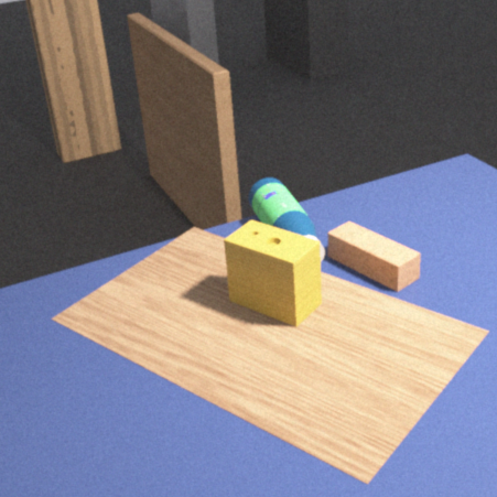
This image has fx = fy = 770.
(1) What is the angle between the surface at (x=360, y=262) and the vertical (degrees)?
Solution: 0 degrees.
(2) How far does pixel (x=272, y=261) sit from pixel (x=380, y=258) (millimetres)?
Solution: 118 mm.
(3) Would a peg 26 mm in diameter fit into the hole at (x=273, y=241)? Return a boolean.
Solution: False
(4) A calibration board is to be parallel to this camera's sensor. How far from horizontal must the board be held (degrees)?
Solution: 59 degrees.
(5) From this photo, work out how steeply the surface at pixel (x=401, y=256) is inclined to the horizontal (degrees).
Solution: 2 degrees.
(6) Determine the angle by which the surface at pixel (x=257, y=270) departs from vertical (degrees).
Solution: 0 degrees.
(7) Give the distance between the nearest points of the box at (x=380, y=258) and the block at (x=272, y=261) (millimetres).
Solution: 63 mm.
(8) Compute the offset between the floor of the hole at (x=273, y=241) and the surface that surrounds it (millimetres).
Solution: 5 mm.
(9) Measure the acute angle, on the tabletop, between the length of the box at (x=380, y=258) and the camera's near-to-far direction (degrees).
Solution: 38 degrees.
